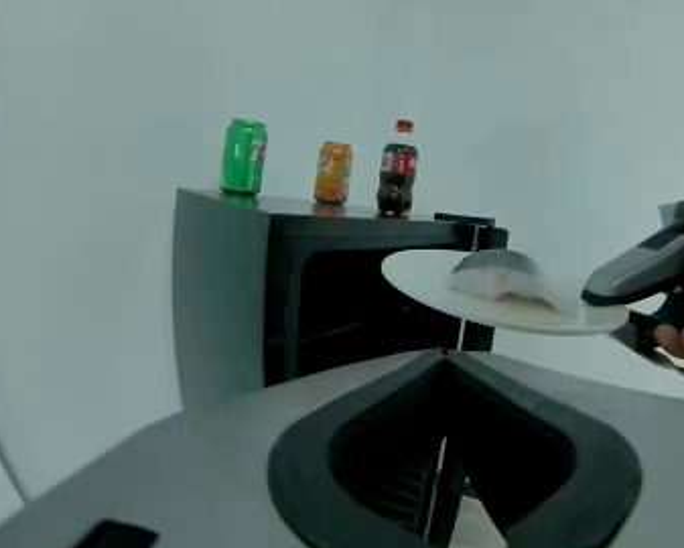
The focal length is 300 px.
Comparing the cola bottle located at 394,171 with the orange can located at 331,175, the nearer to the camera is the cola bottle.
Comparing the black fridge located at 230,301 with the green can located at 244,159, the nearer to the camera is the black fridge.
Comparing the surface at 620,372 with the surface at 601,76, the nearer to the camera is the surface at 601,76.
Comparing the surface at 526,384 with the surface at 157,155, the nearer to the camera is the surface at 526,384.
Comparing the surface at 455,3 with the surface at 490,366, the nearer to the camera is the surface at 490,366.
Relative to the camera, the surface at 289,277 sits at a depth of 10.9 inches.
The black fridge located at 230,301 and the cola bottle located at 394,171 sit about 11.9 inches from each other.
